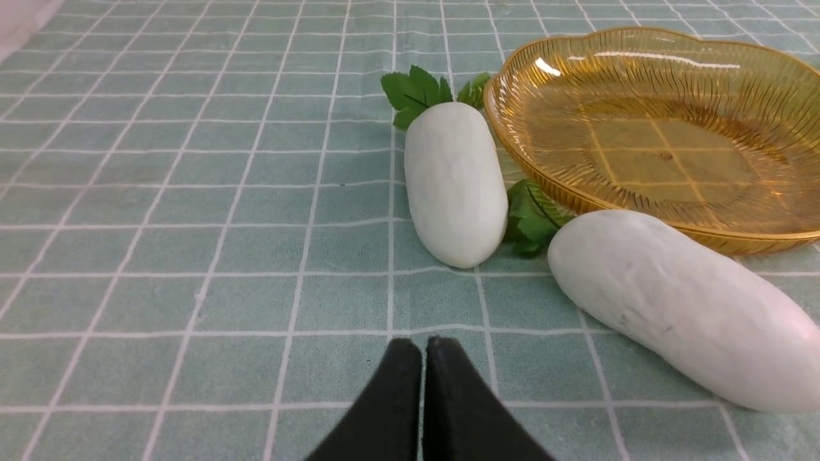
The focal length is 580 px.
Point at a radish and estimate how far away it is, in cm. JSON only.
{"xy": [664, 290], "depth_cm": 23.5}
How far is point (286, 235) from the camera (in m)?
0.32
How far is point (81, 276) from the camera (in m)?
0.29
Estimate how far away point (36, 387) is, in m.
0.24
